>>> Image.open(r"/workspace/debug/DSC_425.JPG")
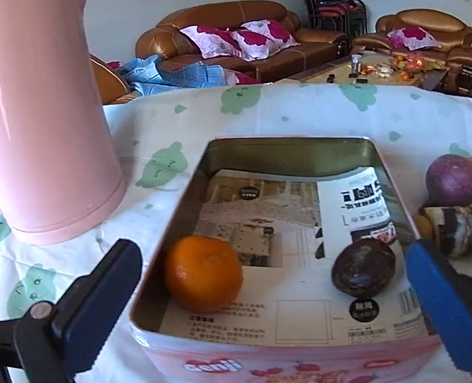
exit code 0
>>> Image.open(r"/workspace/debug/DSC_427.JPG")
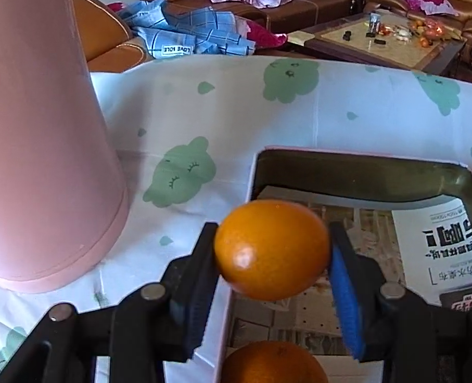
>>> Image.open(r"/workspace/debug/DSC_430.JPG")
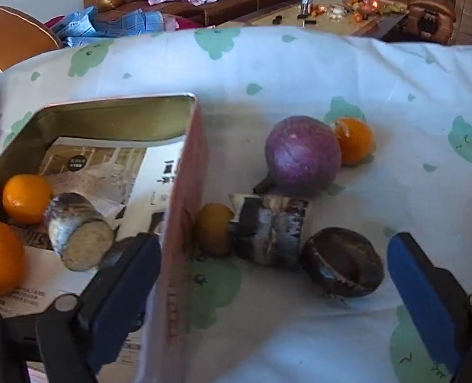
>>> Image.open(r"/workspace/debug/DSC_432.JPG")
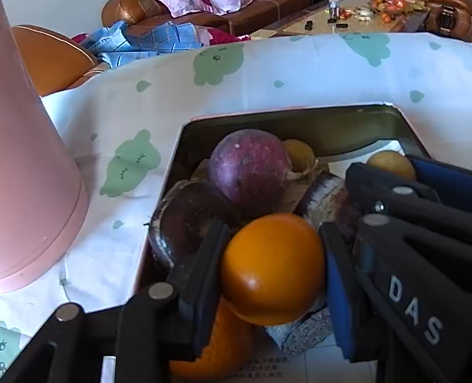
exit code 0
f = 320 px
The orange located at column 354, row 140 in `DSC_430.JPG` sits 21.5 cm from the camera.
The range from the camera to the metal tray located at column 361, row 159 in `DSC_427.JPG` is 19.5 cm.
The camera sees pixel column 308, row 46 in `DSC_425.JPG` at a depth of 287.5 cm.
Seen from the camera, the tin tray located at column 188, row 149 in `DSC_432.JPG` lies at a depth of 21.8 cm.
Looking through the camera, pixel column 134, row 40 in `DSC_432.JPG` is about 115.5 cm away.
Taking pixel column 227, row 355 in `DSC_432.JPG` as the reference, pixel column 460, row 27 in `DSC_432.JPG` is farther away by 206.7 cm.
